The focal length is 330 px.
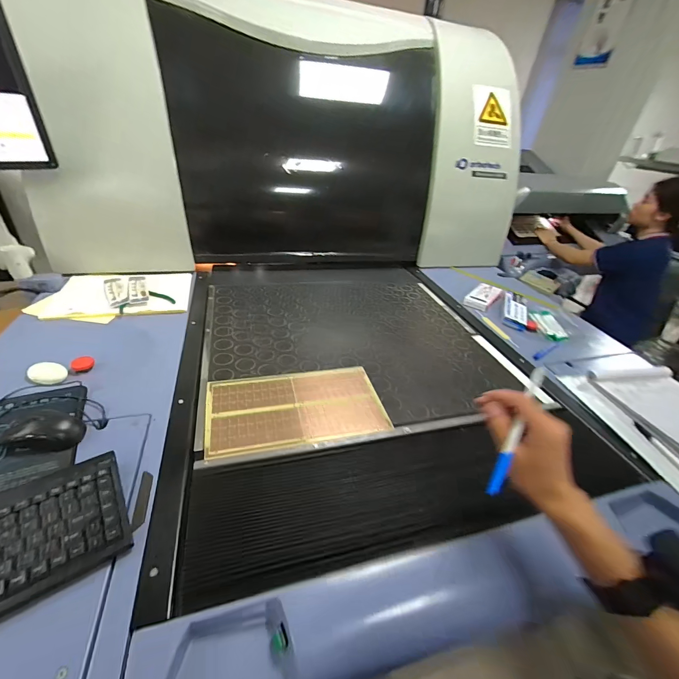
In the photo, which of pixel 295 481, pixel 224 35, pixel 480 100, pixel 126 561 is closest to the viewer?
pixel 126 561

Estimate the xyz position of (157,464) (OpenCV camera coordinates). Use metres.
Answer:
(-0.272, 0.187, 0.495)

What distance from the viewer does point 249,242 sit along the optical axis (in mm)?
2178

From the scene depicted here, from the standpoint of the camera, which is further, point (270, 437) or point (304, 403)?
point (304, 403)

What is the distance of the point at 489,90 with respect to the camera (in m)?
1.21

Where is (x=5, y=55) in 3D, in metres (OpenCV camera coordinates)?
(-0.680, -0.579, 0.675)

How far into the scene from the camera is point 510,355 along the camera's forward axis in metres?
0.85

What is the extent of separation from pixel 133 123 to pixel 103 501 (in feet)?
3.17

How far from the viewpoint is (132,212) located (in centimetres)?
98.2

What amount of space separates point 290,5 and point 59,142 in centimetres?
95.0

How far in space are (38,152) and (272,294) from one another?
2.055ft

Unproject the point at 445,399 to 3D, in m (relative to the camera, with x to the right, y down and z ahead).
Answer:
(0.211, 0.120, 0.662)

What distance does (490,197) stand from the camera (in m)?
1.42

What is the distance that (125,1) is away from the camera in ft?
3.07

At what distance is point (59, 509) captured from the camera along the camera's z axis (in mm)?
405

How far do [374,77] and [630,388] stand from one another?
2.23 metres

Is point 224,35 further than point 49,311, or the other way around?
point 224,35

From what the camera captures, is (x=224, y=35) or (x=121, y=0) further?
(x=224, y=35)

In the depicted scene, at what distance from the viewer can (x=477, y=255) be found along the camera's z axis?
59.95 inches

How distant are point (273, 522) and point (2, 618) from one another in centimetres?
28.5

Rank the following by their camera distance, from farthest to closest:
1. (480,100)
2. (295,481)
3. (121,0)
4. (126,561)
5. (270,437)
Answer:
(480,100) → (121,0) → (270,437) → (295,481) → (126,561)

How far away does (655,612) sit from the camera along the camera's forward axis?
0.30 metres

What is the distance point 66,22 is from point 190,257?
28.15 inches
